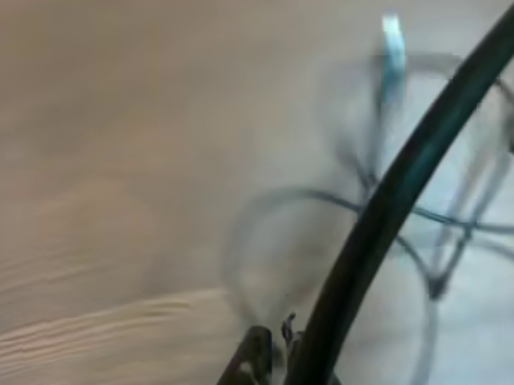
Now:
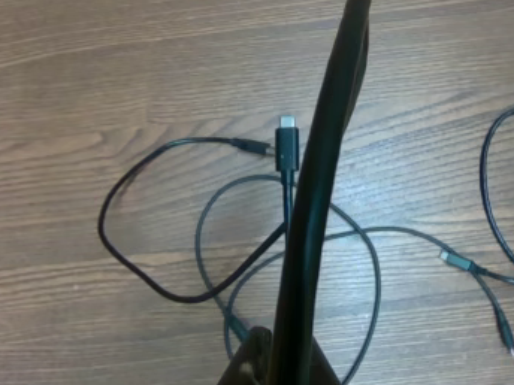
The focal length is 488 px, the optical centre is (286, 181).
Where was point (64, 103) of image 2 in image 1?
[84, 148]
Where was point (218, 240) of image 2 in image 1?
[251, 272]
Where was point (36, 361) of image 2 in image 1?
out of view
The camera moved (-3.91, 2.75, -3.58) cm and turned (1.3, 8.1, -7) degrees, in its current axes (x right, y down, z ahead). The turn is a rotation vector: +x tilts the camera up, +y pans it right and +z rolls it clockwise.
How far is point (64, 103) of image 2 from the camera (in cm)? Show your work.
Match in image 1: (84, 148)
Lens distortion: small
Corrected for the turn = (84, 148) rotated by (-1.3, -8.1, 7) degrees = (4, 127)
Shift in x = 4 - 64 = -60 px
Pixels from centre = 4 - 286 = -282 px
Depth = (focal length * move right - pixels from centre * move ahead) / shift = (488 * (-3.91) - (-282) * (-3.58)) / (-60) = (-1908.08 - 1009.56) / (-60) = -2917.64 / (-60) = 48.6 cm
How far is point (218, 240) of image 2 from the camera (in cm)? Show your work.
Match in image 1: (251, 272)
Lens distortion: small
Corrected for the turn = (251, 272) rotated by (-1.3, -8.1, 7) degrees = (168, 276)
Shift in x = 168 - 218 = -50 px
Pixels from centre = 168 - 286 = -118 px
Depth = (focal length * move right - pixels from centre * move ahead) / shift = (488 * (-3.91) - (-118) * (-3.58)) / (-50) = (-1908.08 - 422.44) / (-50) = -2330.52 / (-50) = 46.6 cm
